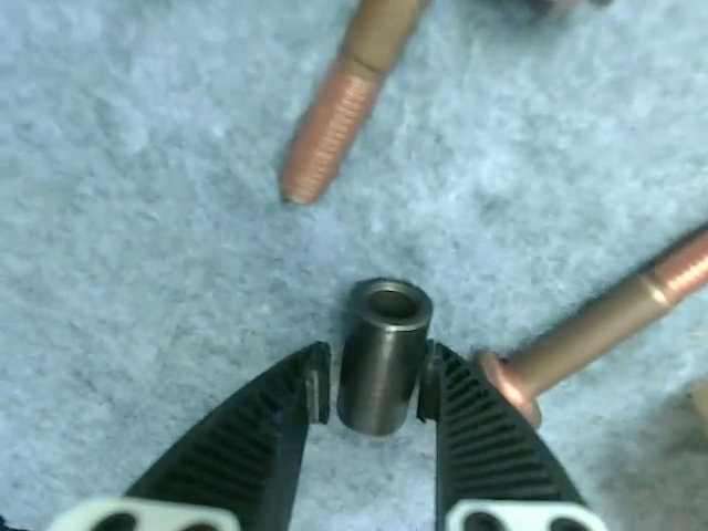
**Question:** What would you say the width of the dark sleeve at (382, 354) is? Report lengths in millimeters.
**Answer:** roughly 17 millimeters

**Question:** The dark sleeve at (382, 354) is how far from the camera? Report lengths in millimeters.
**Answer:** roughly 99 millimeters

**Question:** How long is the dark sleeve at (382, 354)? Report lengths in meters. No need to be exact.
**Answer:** roughly 0.04 meters

